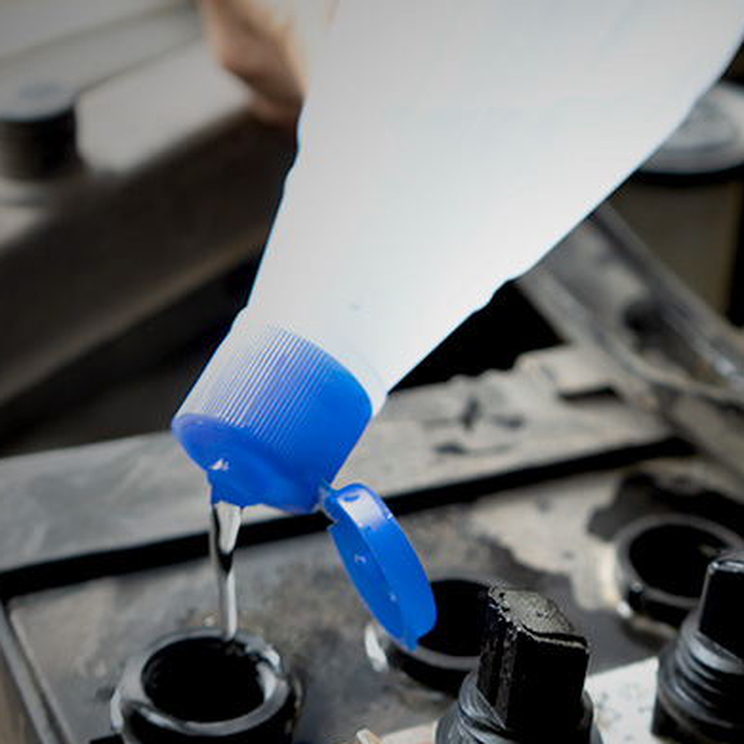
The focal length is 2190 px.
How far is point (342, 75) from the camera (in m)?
0.36
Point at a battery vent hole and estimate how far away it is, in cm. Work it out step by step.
Location: (205, 680)
Opposite edges: (142, 676), (266, 687)
Span in the image = √((266 - 142)² + (687 - 676)²) = 124 px
Real span ≈ 2.0 cm
Distance = focal length · real span / span in the image = 2190 · 2.0 / 124 = 35.3 cm
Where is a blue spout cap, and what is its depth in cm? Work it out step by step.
Location: (298, 458)
Opposite edges: (218, 348), (428, 630)
Span in the image = √((428 - 218)² + (630 - 348)²) = 352 px
Real span ≈ 5.0 cm
Distance = focal length · real span / span in the image = 2190 · 5.0 / 352 = 31.1 cm
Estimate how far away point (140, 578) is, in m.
0.36
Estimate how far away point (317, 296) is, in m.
0.34
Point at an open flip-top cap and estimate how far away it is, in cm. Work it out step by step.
Location: (382, 563)
Opposite edges: (342, 489), (420, 636)
Span in the image = √((420 - 342)² + (636 - 489)²) = 166 px
Real span ≈ 2.3 cm
Distance = focal length · real span / span in the image = 2190 · 2.3 / 166 = 30.3 cm
